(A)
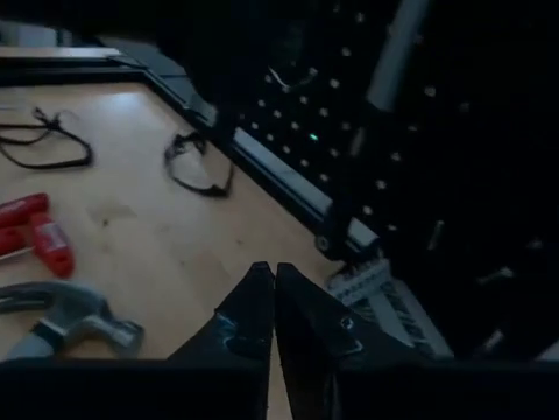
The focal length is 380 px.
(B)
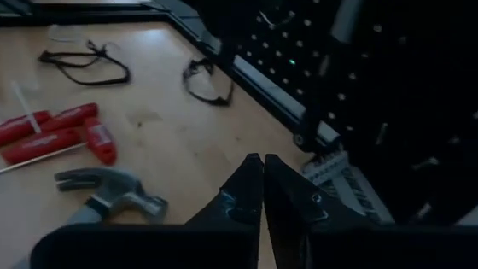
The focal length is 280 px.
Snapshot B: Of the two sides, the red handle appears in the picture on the left.
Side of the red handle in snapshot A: left.
